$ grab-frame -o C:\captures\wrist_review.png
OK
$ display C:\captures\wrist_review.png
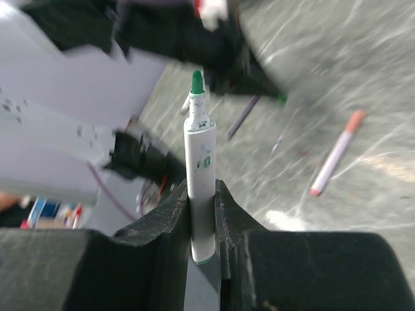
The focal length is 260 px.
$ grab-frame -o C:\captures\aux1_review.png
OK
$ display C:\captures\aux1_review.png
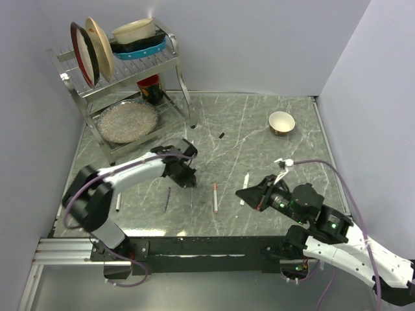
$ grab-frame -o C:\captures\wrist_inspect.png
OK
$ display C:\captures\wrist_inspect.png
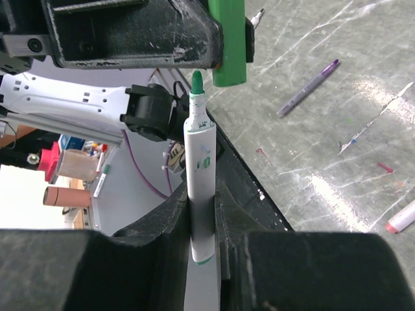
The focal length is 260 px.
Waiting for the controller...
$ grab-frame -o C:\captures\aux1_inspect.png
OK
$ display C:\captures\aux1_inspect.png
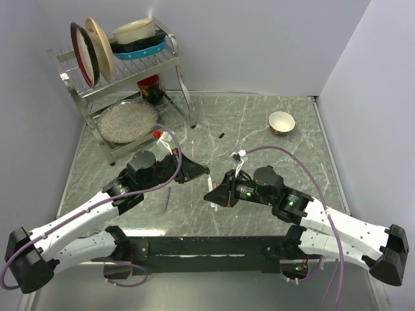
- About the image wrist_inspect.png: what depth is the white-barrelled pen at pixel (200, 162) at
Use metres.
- The distance from the camera to the white-barrelled pen at pixel (200, 162) is 0.105 m.
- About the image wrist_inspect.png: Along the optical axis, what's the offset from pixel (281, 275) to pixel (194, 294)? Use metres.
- Subtracting the depth of pixel (281, 275) from that of pixel (194, 294) gives 0.397 m.
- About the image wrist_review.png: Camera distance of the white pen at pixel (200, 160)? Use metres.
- The white pen at pixel (200, 160) appears at a camera distance of 0.106 m.
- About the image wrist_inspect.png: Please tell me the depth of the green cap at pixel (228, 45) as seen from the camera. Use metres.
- Along the camera's viewing axis, the green cap at pixel (228, 45) is 0.084 m out.
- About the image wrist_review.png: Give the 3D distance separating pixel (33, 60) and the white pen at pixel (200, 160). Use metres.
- From pixel (33, 60) to the white pen at pixel (200, 160) it is 0.710 m.
